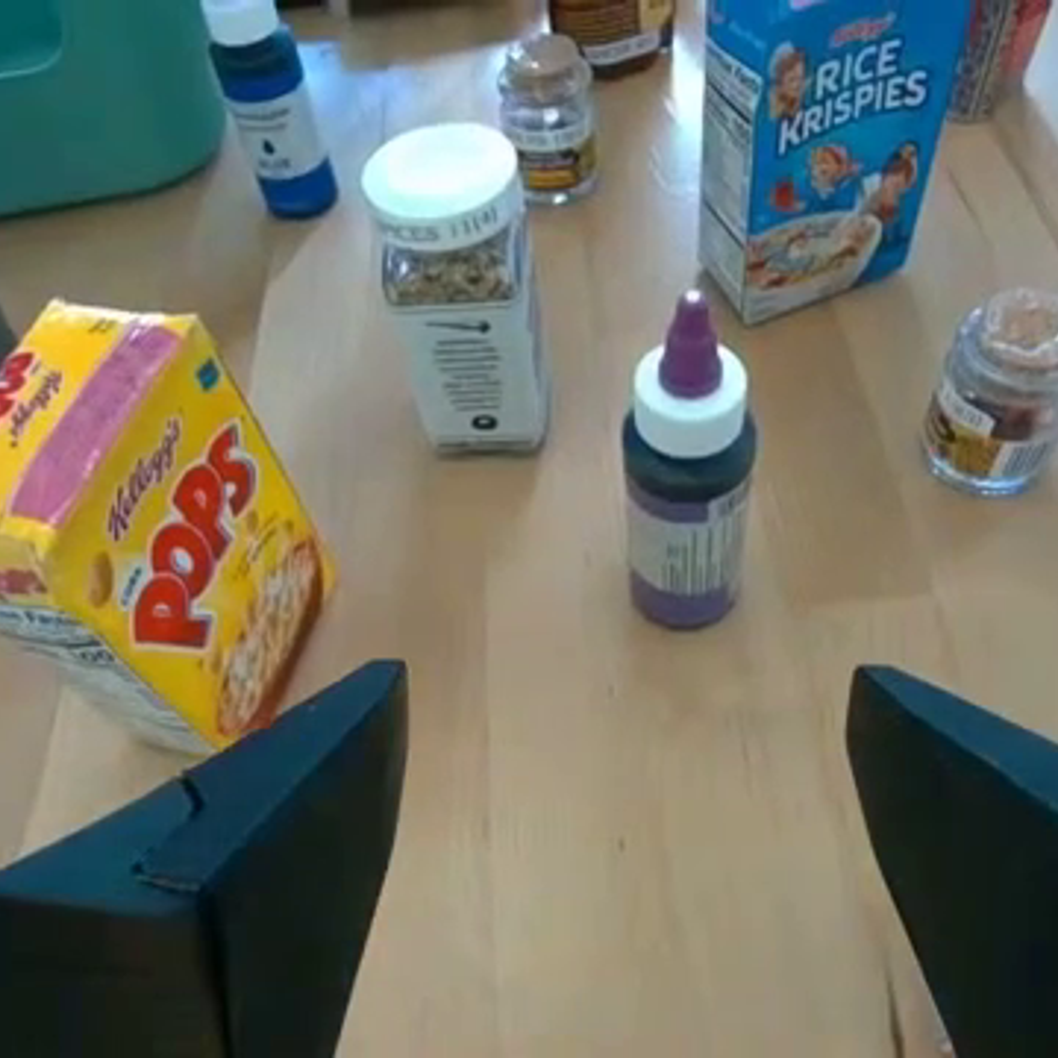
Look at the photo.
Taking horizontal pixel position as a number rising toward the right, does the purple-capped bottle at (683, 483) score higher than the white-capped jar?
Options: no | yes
yes
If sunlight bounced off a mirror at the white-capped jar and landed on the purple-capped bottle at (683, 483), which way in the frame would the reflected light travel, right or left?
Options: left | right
right
